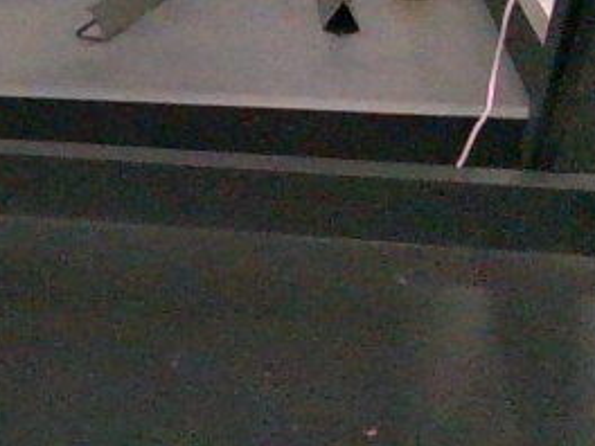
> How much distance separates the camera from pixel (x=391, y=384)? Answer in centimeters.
Around 68 cm.
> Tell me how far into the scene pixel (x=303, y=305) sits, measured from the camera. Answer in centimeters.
Its depth is about 75 cm.
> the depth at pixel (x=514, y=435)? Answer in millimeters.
About 651 mm from the camera.
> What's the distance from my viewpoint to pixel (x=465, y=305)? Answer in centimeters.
It's 77 cm away.
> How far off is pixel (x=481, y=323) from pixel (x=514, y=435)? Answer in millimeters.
They're about 120 mm apart.
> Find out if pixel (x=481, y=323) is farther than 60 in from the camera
No
